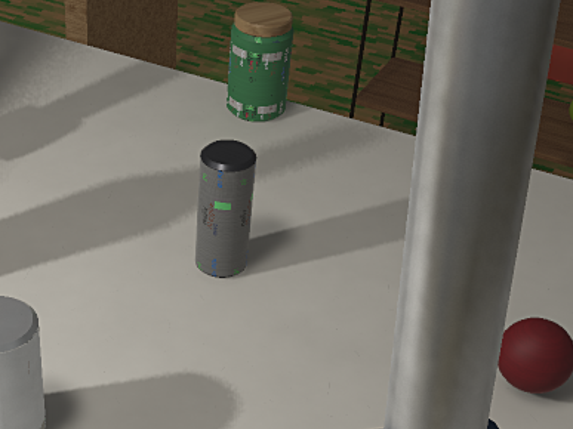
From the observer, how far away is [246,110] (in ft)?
4.221

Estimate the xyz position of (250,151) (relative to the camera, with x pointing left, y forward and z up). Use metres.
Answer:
(0.034, 0.993, 0.059)

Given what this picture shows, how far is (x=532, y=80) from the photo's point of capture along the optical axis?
0.478m

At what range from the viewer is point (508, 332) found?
941 mm

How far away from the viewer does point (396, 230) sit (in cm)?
114.2

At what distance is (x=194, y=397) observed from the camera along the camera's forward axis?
909 mm

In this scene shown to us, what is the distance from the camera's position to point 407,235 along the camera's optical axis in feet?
1.747

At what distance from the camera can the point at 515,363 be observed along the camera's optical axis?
3.030 feet

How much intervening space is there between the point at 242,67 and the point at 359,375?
0.457 metres

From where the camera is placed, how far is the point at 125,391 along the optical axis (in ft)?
2.973

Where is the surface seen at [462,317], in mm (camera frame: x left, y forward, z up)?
(-86, 526, -51)

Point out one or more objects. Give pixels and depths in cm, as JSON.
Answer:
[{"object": "jar", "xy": [259, 61], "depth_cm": 124.7}, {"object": "can", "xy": [224, 207], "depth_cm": 99.3}]
